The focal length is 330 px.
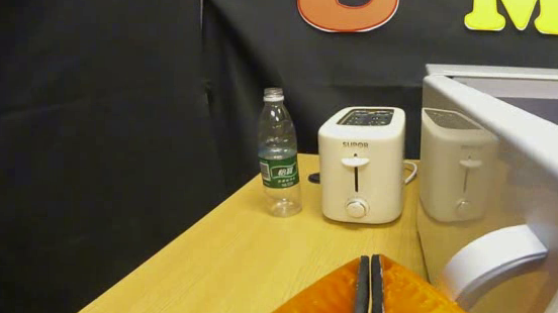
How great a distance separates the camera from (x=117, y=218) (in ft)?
2.476

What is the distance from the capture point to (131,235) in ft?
2.587

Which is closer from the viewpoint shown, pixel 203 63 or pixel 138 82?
pixel 138 82

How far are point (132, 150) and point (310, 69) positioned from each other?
52.3cm

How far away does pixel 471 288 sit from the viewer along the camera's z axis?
3.79 inches

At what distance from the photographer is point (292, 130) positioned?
1.565ft

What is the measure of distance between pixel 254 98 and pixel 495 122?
806mm

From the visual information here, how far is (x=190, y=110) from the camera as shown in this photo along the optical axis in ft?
2.923

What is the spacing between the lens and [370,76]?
0.753 metres

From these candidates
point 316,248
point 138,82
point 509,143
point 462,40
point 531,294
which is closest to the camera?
point 531,294

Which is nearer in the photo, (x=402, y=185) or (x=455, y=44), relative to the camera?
(x=402, y=185)

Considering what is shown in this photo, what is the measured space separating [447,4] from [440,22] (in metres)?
0.059

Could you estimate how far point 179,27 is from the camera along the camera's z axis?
802 mm

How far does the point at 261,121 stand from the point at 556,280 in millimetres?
435

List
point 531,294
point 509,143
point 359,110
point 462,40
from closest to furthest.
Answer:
1. point 531,294
2. point 509,143
3. point 359,110
4. point 462,40

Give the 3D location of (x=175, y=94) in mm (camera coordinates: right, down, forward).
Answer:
(-292, -177, 844)

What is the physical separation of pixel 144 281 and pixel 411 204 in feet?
1.364

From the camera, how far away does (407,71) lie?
714mm

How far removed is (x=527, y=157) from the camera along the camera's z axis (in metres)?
0.099

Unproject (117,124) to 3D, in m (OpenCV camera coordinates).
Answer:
(-0.408, -0.070, 0.730)

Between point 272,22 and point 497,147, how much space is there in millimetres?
799

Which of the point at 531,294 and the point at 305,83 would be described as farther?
the point at 305,83

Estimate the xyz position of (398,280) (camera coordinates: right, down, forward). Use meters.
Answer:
(0.044, 0.059, 0.117)
